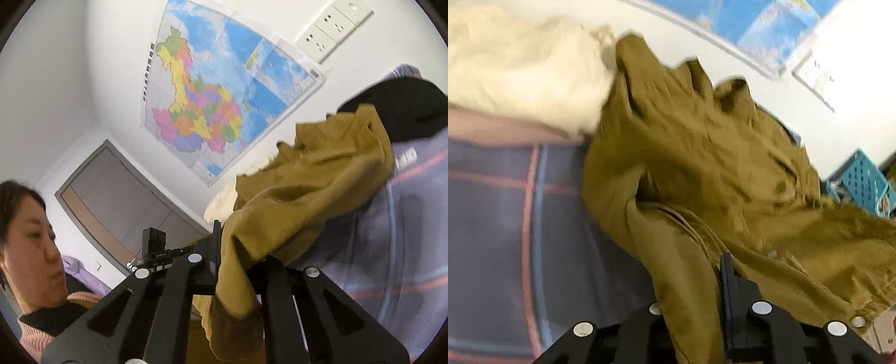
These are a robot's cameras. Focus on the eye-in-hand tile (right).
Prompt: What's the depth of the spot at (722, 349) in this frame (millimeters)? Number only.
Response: 69

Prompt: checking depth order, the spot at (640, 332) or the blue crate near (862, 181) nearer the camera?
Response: spot at (640, 332)

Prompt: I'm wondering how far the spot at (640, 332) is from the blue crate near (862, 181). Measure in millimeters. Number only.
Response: 1035

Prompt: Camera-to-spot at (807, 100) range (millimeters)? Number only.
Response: 579

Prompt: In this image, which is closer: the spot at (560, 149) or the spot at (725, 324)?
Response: spot at (725, 324)

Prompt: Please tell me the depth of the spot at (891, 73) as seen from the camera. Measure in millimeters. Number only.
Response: 505

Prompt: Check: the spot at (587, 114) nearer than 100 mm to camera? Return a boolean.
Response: false

